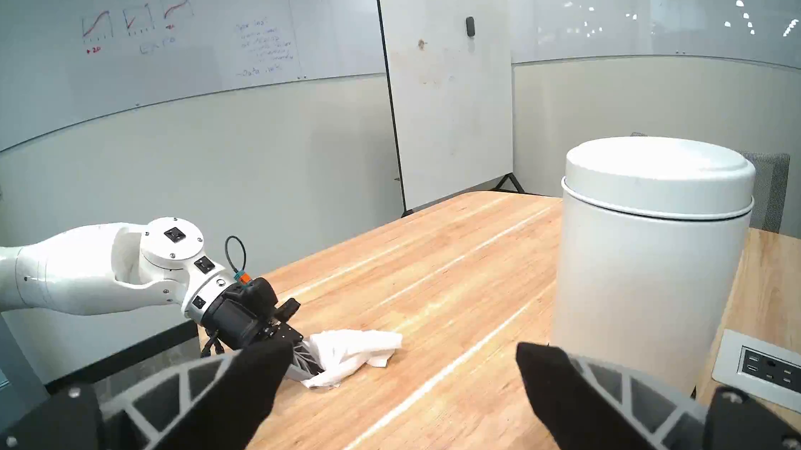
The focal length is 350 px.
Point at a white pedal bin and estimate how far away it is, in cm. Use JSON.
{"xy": [656, 210], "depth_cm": 23.6}
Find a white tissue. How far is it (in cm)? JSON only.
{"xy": [342, 350], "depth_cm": 45.8}
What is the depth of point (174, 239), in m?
0.410
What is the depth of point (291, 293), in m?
0.679
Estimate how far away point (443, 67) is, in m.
2.188
